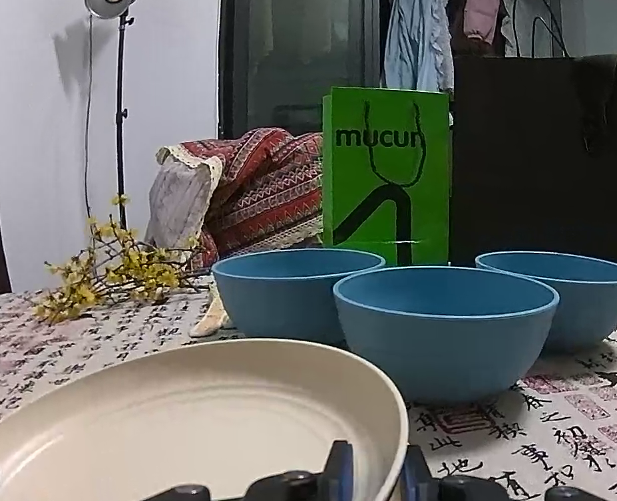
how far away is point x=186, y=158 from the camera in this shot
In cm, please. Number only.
131.7
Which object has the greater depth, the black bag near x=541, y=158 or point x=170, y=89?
point x=170, y=89
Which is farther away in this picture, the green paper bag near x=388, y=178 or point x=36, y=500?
green paper bag near x=388, y=178
